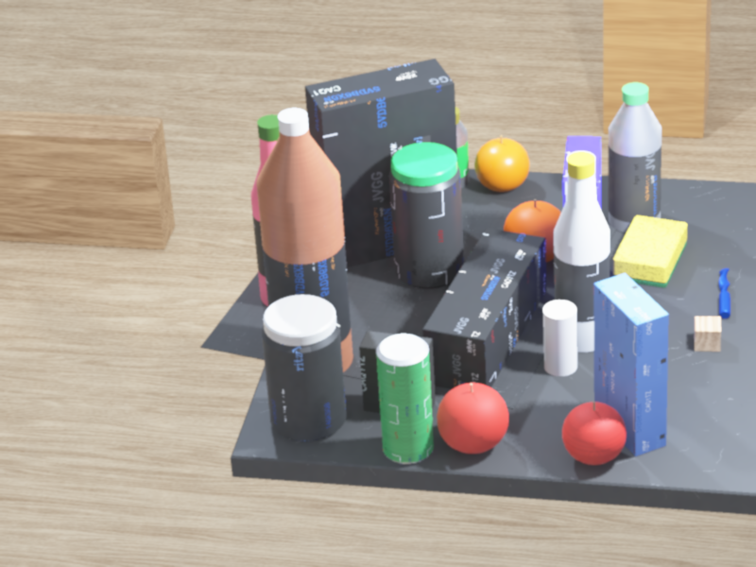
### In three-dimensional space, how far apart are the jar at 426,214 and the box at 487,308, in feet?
0.5

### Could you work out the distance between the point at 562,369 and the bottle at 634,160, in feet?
1.0

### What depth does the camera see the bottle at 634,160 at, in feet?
9.1

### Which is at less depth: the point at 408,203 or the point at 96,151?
point at 408,203

